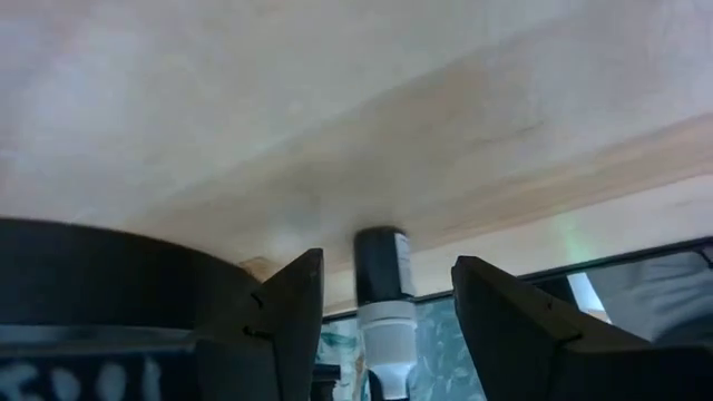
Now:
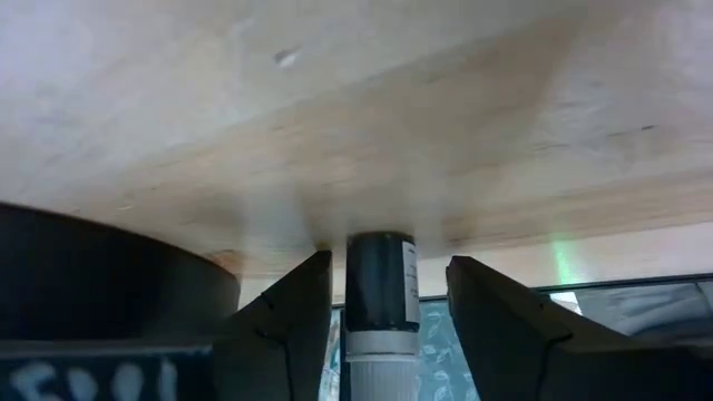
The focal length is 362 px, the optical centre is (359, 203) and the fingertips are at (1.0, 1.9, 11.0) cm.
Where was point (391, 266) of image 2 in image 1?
[387, 253]
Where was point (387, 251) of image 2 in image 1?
[383, 242]
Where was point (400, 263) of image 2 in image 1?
[394, 250]
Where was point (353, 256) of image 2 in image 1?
[360, 249]
